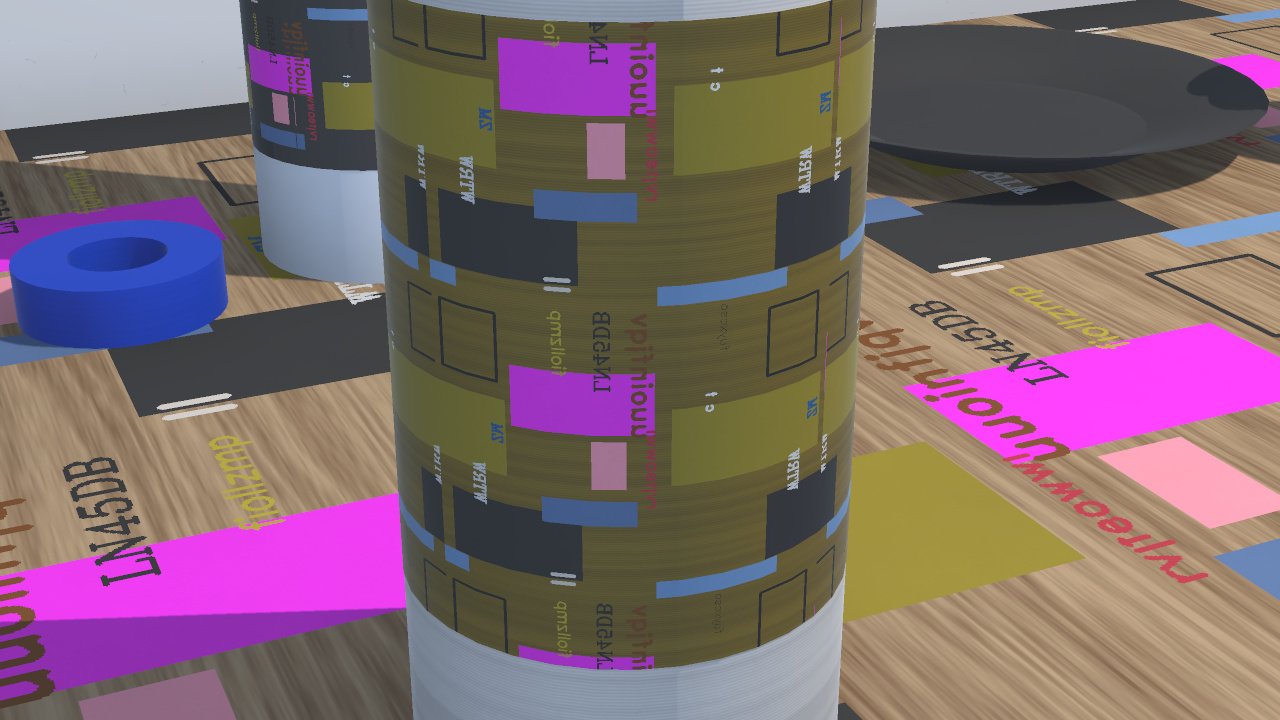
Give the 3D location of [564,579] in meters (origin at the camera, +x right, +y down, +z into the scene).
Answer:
(-0.013, 0.038, 0.300)

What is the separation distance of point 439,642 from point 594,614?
38 mm

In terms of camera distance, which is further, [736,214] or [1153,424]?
[1153,424]

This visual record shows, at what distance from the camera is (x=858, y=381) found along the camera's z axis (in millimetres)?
515

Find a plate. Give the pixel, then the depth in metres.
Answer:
(1046, 98), 0.789 metres

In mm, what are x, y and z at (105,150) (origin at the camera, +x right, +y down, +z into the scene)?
(-225, -88, 730)

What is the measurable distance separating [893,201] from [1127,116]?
15.6 cm

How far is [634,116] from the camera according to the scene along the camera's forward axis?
266 millimetres

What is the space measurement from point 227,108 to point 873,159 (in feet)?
0.968

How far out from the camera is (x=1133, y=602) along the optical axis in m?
0.402

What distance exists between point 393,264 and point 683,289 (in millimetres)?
56

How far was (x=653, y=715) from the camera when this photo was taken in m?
0.311

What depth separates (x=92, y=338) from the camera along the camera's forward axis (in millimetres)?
536

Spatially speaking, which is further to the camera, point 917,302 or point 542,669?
point 917,302

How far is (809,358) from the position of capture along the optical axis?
297 millimetres

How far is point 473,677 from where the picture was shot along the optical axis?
1.044 feet

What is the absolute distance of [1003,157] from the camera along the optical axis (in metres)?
0.659

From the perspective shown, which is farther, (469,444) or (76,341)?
(76,341)
